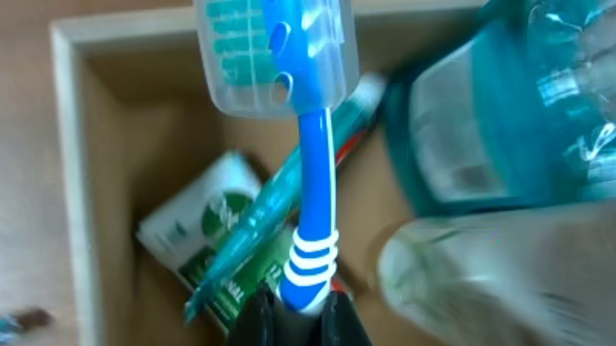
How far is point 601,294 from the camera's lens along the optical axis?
0.364 ft

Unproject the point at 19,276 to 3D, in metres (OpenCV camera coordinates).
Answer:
(-0.134, 0.048, 0.232)

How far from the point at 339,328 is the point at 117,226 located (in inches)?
5.44

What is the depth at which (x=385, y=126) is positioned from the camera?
25.8cm

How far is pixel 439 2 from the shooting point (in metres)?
0.170

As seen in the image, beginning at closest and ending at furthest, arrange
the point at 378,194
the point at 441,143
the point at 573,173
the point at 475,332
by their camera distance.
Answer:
the point at 573,173 < the point at 475,332 < the point at 441,143 < the point at 378,194

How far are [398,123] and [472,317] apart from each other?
10.8 cm

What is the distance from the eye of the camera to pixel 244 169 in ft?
0.754

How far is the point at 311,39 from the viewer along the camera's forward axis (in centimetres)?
8.3

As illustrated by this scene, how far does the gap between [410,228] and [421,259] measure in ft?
0.124

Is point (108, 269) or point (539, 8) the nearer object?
point (539, 8)

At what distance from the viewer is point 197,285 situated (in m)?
0.222

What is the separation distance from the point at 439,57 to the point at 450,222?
0.207ft

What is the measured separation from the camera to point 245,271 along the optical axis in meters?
0.214

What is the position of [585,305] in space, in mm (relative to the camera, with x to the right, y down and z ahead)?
(63, 30, 115)

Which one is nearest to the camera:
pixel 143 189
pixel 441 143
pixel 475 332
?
pixel 475 332

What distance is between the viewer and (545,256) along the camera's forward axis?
127 mm

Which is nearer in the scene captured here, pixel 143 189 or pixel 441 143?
pixel 441 143

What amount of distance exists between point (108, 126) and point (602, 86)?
169 mm

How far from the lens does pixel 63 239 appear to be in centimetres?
23.7

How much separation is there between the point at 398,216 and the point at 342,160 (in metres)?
0.041

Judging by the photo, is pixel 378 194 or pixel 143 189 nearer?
pixel 143 189

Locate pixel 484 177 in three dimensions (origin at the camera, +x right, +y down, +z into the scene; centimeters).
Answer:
(6.3, 0.1, 17.9)
